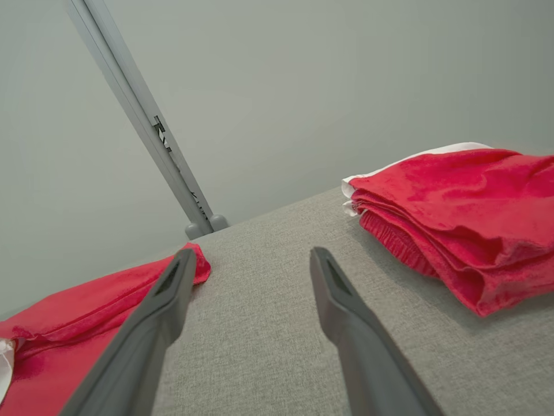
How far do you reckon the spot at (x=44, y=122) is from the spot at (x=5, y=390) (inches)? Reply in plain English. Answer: The Euclidean distance from the spot at (x=44, y=122) to the spot at (x=5, y=390) measures 20.8in.
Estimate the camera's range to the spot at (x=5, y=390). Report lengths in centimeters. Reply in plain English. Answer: Measured from the camera, the spot at (x=5, y=390) is 20.3cm away.
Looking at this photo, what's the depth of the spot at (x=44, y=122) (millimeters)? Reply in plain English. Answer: From the viewpoint of this photo, the spot at (x=44, y=122) is 528mm away.
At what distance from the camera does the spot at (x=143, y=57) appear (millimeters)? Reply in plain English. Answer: The estimated depth of the spot at (x=143, y=57) from the camera is 509mm.
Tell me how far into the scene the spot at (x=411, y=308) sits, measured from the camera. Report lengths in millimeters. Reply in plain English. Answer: The spot at (x=411, y=308) has a depth from the camera of 187mm.
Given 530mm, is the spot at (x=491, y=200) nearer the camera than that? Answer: yes
